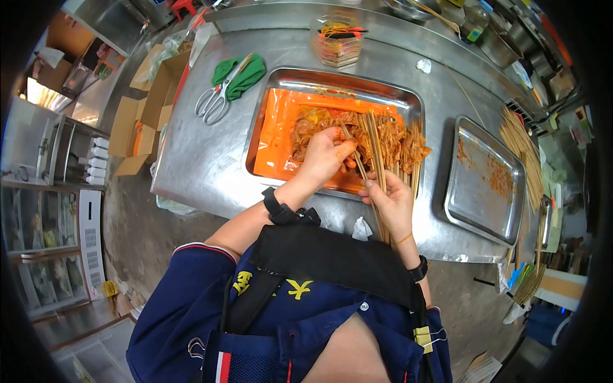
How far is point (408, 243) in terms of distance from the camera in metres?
0.277

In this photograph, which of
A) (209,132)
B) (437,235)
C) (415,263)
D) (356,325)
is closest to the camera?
(356,325)

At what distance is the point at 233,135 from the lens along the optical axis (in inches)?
17.89

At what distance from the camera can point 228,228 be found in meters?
0.293

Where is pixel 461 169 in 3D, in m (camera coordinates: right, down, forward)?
(0.434, -0.053, 0.393)

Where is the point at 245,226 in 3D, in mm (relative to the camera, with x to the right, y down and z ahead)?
(-82, 57, 288)

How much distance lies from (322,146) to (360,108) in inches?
8.33

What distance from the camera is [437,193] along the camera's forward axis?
402 millimetres

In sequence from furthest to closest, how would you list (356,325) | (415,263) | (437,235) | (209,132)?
1. (209,132)
2. (437,235)
3. (415,263)
4. (356,325)

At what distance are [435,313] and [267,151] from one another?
0.486 meters

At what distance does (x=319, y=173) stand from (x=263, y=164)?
180mm

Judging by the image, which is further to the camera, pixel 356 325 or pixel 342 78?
pixel 342 78

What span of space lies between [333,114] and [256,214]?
0.968 ft

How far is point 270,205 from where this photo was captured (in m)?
0.297

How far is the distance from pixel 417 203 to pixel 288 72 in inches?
17.78

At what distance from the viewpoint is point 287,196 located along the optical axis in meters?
0.291

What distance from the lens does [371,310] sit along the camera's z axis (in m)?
0.171

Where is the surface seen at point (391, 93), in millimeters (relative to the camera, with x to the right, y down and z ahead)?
(239, -248, 428)

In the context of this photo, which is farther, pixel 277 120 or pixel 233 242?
pixel 277 120

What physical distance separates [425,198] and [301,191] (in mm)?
329

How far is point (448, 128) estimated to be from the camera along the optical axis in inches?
16.09

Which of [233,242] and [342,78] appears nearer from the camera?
[233,242]

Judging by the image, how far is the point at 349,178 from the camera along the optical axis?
1.321 ft
